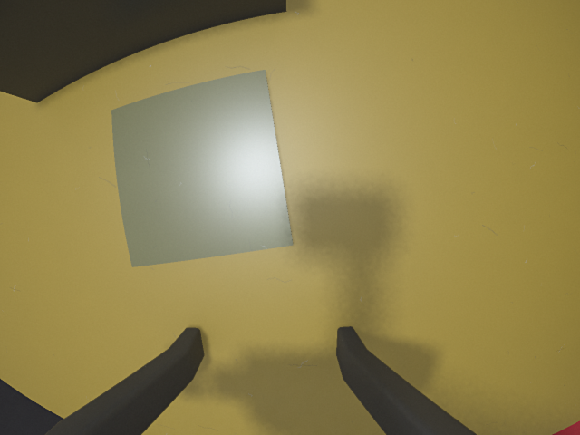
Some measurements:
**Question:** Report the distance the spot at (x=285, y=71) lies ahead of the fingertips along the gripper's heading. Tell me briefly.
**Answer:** The along-axis distance from the fingertips to the spot at (x=285, y=71) works out to 0.007 m.

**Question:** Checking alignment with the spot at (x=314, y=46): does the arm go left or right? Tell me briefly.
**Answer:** Horizontally, the spot at (x=314, y=46) is offset from the gripper to the right.

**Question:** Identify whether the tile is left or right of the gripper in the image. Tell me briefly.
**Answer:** From the hand's current position, the tile is to the left.

